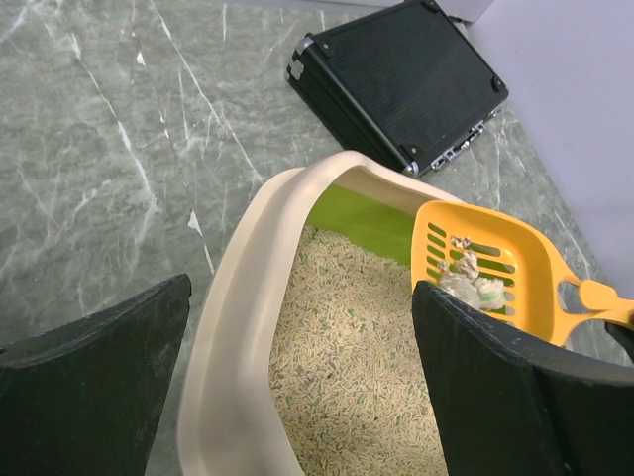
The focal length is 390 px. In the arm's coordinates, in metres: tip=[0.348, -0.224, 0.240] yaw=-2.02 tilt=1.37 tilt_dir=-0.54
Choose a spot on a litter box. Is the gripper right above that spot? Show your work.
Litter box: pixel (232, 433)
Where the gripper would land: (242, 333)
Gap right in the picture ≈ 0.002 m
Gap up in the picture ≈ -0.051 m
Picture right, in the arm's axes = (cos(yaw), sin(yaw)) = (cos(-2.02), sin(-2.02)) = (-0.434, -0.901)
Picture up, in the arm's axes = (-sin(yaw), cos(yaw)) = (0.901, -0.434)
Move = gap right × picture right + gap up × picture up = 0.002 × (-0.434, -0.901) + (-0.051) × (0.901, -0.434) = (-0.047, 0.020) m
Goal = tip + move = (0.348, -0.224) + (-0.047, 0.020) = (0.301, -0.204) m
Distance to move = √((-0.047)² + 0.020²) = 0.051 m
Lined up (within 0.02 m)? 0.051 ≥ 0.02, so no
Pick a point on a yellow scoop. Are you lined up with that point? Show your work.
Yellow scoop: pixel (516, 255)
Where the gripper would land: (242, 333)
Gap right in the picture ≈ 0.190 m
Gap up in the picture ≈ 0.071 m
Picture right, in the arm's axes = (cos(yaw), sin(yaw)) = (cos(-2.02), sin(-2.02)) = (-0.434, -0.901)
Picture up, in the arm's axes = (-sin(yaw), cos(yaw)) = (0.901, -0.434)
Move = gap right × picture right + gap up × picture up = 0.190 × (-0.434, -0.901) + 0.071 × (0.901, -0.434) = (-0.018, -0.202) m
Goal = tip + move = (0.348, -0.224) + (-0.018, -0.202) = (0.330, -0.426) m
Distance to move = √((-0.018)² + (-0.202)²) = 0.203 m
Lined up (within 0.02 m)? 0.203 ≥ 0.02, so no
